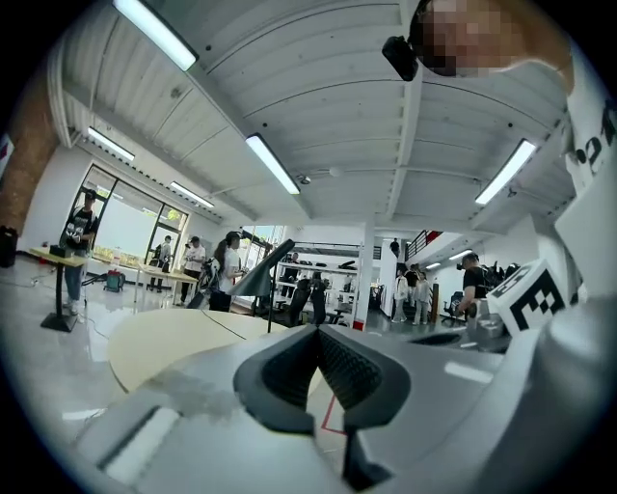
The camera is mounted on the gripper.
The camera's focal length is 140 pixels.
The spot at 210,197 appears at a camera distance of 267 centimeters.
Measured from the camera, the closer of the spot at 241,164 and the spot at 431,235 is the spot at 241,164.
The spot at 243,197 has a depth from the camera of 277 centimeters.
